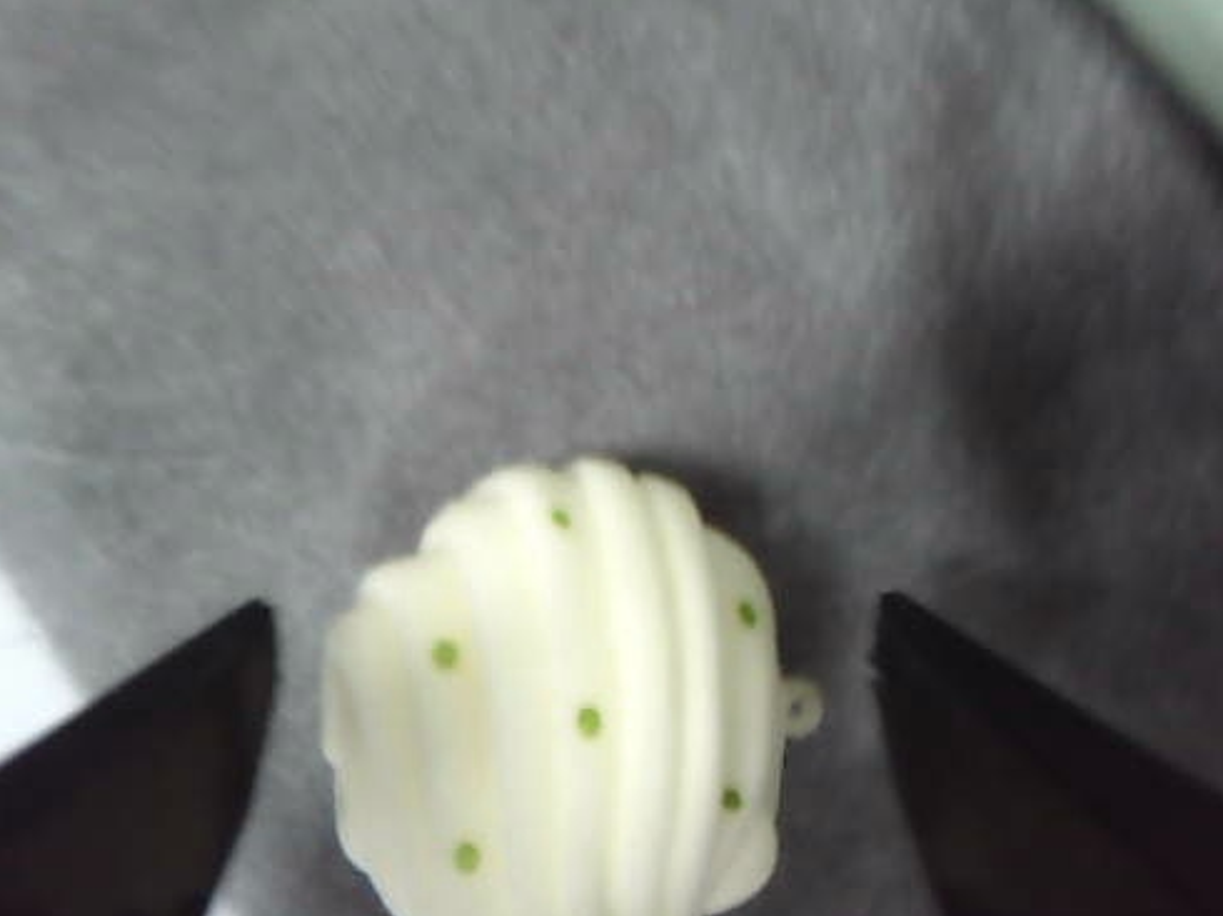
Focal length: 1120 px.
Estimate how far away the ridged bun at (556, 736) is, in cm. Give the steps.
Actual size ≈ 5.4 cm
Endpoints: (374, 892), (758, 565)
Size in pixels = √((758 - 374)² + (892 - 565)²) = 504 px
Depth = focal length · actual size / size in pixels = 1120 · 5.4 / 504 = 12.0 cm
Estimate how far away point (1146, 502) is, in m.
0.14
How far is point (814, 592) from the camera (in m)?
0.14
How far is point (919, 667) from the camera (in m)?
0.10
